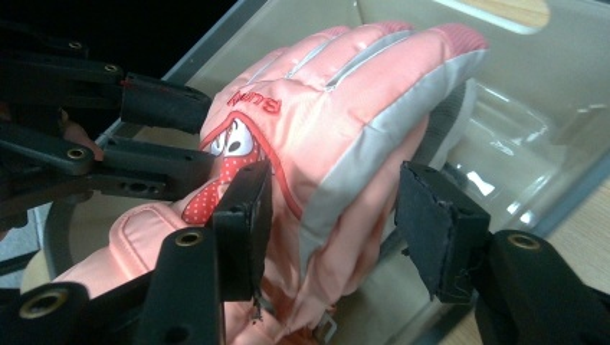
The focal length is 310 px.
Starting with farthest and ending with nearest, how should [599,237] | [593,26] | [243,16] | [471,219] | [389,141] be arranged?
[243,16], [599,237], [593,26], [389,141], [471,219]

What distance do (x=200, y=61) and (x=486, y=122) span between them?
0.591 ft

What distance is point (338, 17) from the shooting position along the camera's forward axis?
23.1 centimetres

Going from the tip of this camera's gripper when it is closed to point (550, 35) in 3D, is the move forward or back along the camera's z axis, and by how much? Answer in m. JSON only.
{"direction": "forward", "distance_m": 0.029}

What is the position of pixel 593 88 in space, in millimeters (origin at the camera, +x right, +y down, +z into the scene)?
(132, -39, 142)

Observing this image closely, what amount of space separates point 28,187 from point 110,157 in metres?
0.024

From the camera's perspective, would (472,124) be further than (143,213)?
Yes

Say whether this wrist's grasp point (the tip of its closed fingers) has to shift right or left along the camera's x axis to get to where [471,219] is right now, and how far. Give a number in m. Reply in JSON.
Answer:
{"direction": "right", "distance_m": 0.028}

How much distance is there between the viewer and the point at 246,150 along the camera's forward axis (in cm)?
10.7

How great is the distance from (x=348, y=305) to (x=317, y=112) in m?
0.131

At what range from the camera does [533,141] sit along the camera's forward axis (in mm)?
177

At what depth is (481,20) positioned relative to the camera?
16.4cm

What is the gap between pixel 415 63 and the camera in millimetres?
101

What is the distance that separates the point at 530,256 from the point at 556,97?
5.65 inches

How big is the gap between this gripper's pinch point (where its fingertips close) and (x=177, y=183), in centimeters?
5.7

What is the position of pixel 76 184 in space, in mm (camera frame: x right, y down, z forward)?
(-76, 4, 105)

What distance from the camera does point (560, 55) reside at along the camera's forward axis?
5.66 inches

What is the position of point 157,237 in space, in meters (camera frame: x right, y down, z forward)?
(-0.045, 0.020, 0.096)

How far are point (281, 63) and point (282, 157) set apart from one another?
53 millimetres

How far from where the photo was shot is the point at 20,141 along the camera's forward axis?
0.322 ft

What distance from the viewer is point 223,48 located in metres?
0.195

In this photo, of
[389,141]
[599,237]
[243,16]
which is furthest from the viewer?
[243,16]

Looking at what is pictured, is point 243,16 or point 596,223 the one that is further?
point 243,16

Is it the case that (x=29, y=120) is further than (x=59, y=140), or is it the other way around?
(x=29, y=120)

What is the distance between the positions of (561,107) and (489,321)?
0.501ft

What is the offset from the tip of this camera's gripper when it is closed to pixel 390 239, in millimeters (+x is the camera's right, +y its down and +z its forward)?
(43, 32, 76)

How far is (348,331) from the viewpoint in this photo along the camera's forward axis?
179 millimetres
